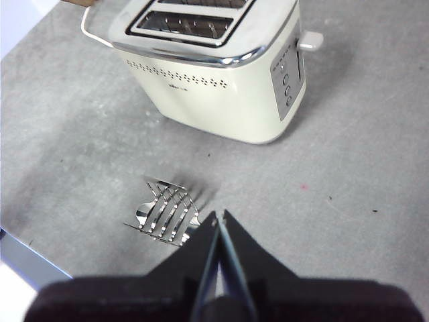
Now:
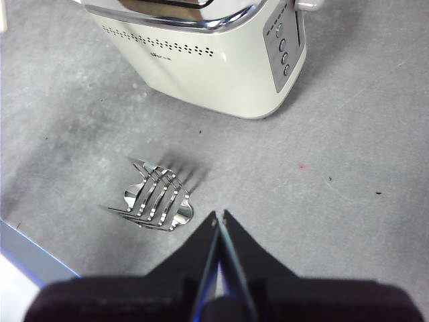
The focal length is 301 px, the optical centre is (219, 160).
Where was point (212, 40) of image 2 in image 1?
[226, 74]
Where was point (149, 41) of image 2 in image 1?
[169, 74]
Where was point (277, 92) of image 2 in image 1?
[281, 120]
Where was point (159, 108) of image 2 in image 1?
[170, 133]
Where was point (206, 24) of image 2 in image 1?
[222, 61]
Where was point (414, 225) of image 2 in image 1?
[408, 240]
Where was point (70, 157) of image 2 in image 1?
[84, 178]
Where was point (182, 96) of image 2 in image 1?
[193, 122]
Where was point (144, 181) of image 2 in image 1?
[155, 200]
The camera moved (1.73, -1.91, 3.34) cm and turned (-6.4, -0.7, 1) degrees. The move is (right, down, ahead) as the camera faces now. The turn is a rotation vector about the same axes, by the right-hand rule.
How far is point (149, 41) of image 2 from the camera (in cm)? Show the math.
In image 1: (169, 74)
Lens distortion: small
With the camera's turn undone = (169, 74) rotated by (6.4, 0.7, -1) degrees = (169, 37)
Shift in x = 169 - 149 = 20 px
Pixels from centre = 169 - 219 = -50 px
Depth = (focal length · move right - pixels from centre · move ahead) / shift = (301 · 1.73 - (-50) · 3.34) / 20 = (520.73 - (-167)) / 20 = 687.73 / 20 = 34.4 cm
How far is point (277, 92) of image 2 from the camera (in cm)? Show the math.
In image 1: (281, 120)
Lens distortion: small
With the camera's turn undone = (281, 120) rotated by (6.4, 0.7, -1) degrees = (285, 84)
Shift in x = 285 - 277 = 8 px, too small to triangulate
Estimated depth ≈ 37.6 cm
